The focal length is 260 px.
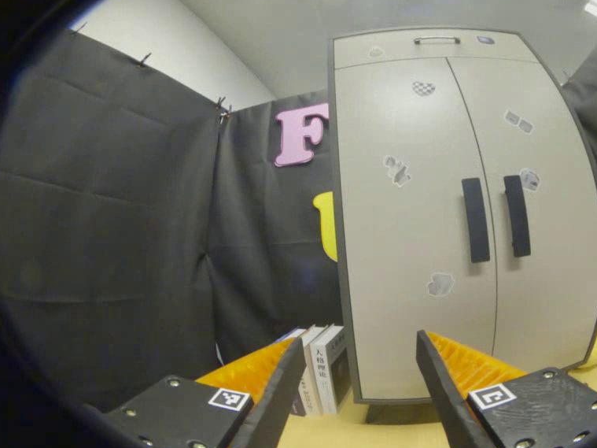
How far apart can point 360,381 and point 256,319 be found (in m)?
0.745

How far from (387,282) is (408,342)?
13.4 centimetres

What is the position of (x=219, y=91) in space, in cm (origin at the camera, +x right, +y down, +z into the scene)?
(-70.4, -115.6, 168.7)

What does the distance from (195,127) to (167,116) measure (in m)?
0.188

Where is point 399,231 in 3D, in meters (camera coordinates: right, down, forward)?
(0.162, 0.015, 0.384)

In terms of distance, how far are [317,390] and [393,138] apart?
66.5cm

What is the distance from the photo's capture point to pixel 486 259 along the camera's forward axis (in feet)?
0.948

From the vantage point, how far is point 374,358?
1.272 ft

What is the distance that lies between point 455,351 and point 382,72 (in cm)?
55.4

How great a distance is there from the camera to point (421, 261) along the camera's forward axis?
1.197 feet

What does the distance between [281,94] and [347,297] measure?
300.3cm

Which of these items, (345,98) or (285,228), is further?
(285,228)

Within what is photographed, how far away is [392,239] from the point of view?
1.271 feet

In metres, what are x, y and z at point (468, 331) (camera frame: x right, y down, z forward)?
(0.274, 0.218, 0.319)

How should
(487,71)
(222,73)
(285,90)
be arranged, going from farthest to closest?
(285,90) > (222,73) > (487,71)

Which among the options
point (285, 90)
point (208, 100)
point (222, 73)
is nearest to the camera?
point (208, 100)

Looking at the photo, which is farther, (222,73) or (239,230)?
(222,73)

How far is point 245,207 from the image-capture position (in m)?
1.111

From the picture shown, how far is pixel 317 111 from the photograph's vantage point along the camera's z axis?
105.7 centimetres

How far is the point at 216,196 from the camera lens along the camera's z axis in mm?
1156

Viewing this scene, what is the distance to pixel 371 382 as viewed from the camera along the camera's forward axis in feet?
1.270

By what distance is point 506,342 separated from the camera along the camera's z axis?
0.281m

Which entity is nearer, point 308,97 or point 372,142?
point 372,142
